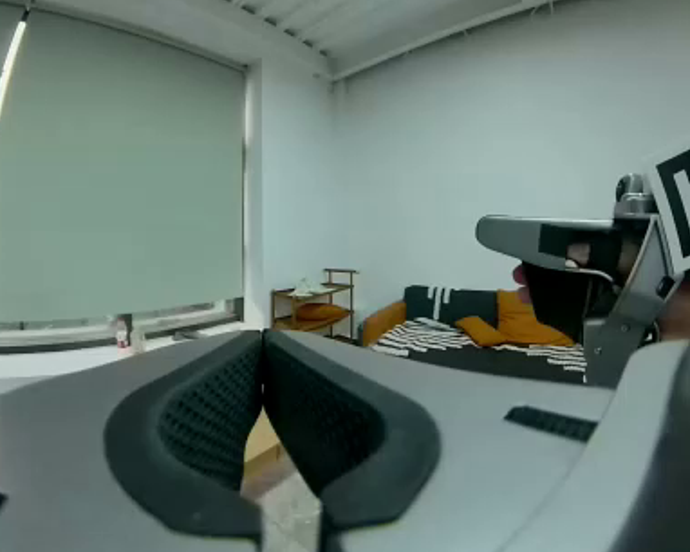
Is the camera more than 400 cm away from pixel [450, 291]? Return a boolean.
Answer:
false
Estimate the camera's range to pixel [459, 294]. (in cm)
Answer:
246.6 cm
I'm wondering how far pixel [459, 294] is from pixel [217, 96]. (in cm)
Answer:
266.5 cm
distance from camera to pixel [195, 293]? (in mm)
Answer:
1892 mm
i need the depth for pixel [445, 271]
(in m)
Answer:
2.534 m
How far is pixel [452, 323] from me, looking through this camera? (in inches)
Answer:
97.4 in
